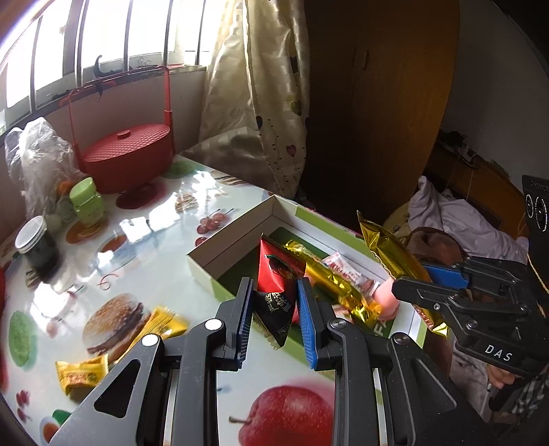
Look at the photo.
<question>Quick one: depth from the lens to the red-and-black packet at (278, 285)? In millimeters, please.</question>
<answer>About 108 millimeters.</answer>
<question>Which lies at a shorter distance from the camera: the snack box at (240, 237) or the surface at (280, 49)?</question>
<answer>The snack box at (240, 237).</answer>
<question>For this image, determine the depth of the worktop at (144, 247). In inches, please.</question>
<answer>Estimated at 9 inches.</answer>
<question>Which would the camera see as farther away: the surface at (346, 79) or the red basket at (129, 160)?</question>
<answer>Probably the surface at (346, 79).</answer>
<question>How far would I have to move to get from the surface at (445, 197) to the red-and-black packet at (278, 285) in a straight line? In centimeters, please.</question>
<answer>~122 centimeters</answer>
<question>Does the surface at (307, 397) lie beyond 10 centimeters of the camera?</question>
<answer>Yes.</answer>
